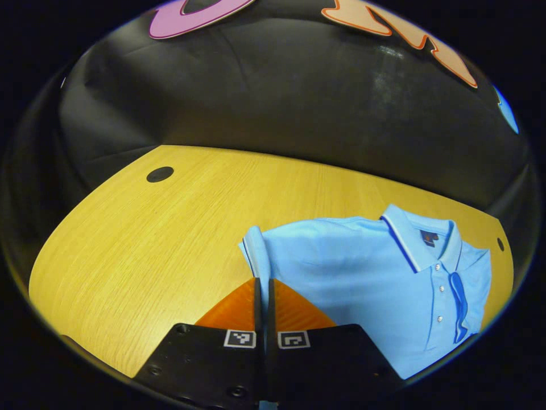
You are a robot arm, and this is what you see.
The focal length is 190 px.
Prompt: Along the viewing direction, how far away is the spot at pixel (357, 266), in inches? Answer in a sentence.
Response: In this image, the depth of the spot at pixel (357, 266) is roughly 6.5 inches.

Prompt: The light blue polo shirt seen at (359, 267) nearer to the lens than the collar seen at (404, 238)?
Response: yes

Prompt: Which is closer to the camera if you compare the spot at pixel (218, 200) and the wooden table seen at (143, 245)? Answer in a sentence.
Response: For the spot at pixel (218, 200) versus the wooden table seen at (143, 245), closer to the camera is the wooden table seen at (143, 245).

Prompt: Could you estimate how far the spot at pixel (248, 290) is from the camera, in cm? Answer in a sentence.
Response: Relative to the camera, the spot at pixel (248, 290) sits at a depth of 12.0 centimetres.

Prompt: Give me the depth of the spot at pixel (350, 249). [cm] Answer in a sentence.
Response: The range from the camera to the spot at pixel (350, 249) is 17.7 centimetres.

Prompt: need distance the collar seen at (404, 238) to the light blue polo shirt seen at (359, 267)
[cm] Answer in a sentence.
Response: The distance from the collar seen at (404, 238) to the light blue polo shirt seen at (359, 267) is 8.9 centimetres.

